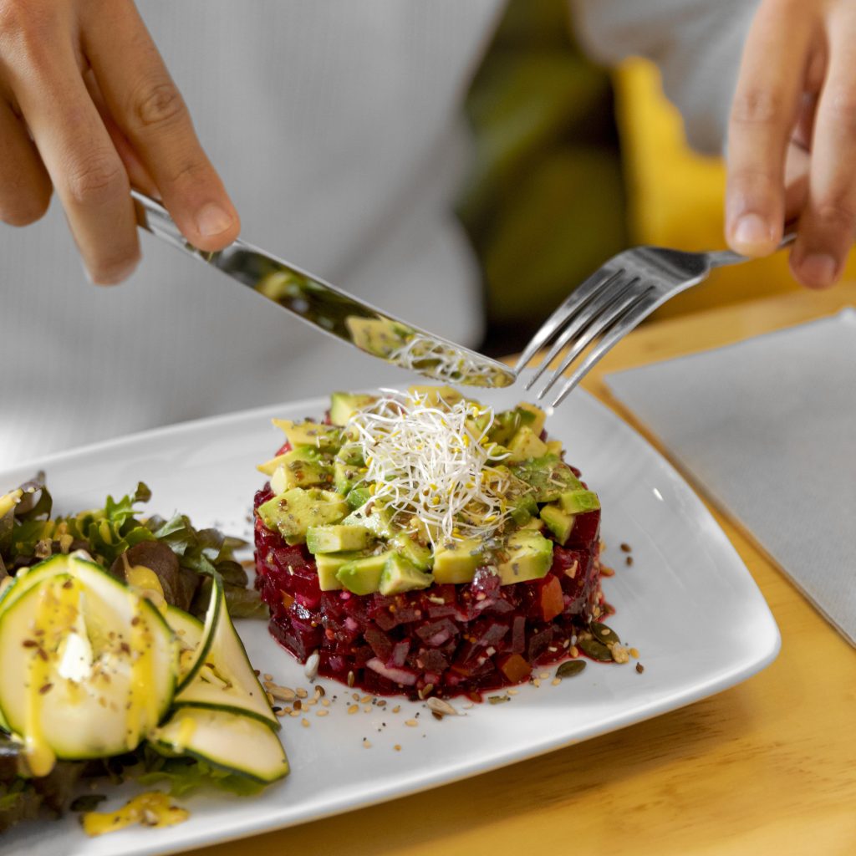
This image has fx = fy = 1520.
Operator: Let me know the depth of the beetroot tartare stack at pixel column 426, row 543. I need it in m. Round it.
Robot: approx. 0.41 m
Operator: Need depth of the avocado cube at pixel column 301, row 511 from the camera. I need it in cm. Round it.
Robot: approx. 42 cm
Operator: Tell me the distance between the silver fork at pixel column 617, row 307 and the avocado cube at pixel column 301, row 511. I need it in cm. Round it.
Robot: approx. 12 cm
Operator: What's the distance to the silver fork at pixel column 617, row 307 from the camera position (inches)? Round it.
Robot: approx. 18 in
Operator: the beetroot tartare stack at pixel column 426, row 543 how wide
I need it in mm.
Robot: approx. 95 mm
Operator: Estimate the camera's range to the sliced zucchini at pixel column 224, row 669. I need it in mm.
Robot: approx. 385 mm
